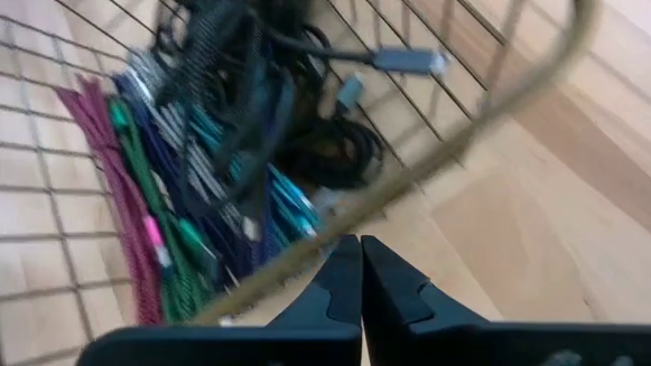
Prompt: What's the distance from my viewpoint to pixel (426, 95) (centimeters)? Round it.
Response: approx. 23 centimeters

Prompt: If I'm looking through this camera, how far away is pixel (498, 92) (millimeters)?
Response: approx. 212 millimeters

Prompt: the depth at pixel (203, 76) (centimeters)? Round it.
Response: approx. 22 centimeters

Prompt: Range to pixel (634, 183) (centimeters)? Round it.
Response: approx. 18 centimeters

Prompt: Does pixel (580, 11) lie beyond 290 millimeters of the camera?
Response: no

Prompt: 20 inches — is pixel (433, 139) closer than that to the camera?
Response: yes

